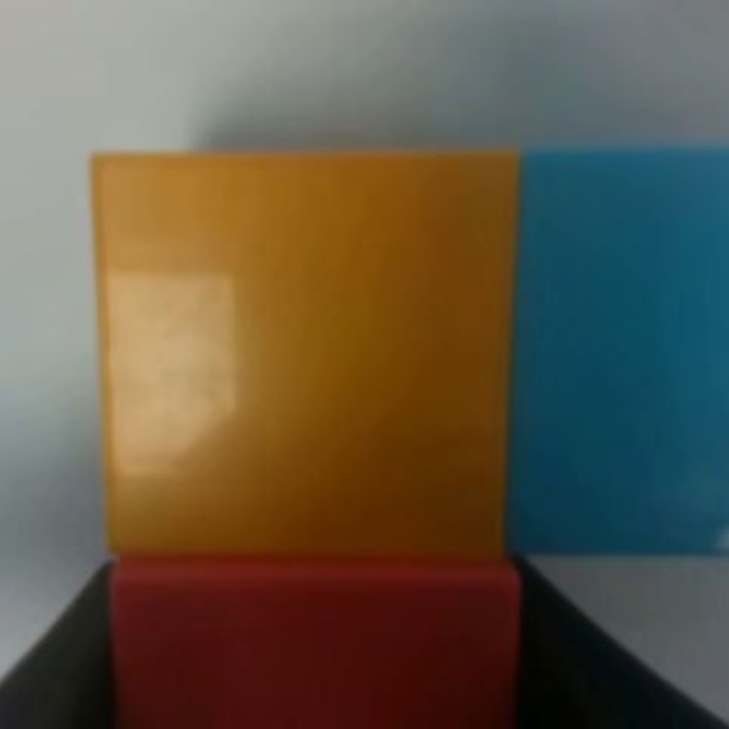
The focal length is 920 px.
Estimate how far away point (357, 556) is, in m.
0.114
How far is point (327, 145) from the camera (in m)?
0.152
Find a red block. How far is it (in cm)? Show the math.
Location: (315, 638)
Opposite edges: (113, 643), (517, 643)
Size in pixels = 517 − 113 = 404 px
Physical size ≈ 4.9 cm
Depth = focal length × physical size / size in pixels = 920 × 4.9 / 404 = 11.2 cm
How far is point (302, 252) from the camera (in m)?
0.107
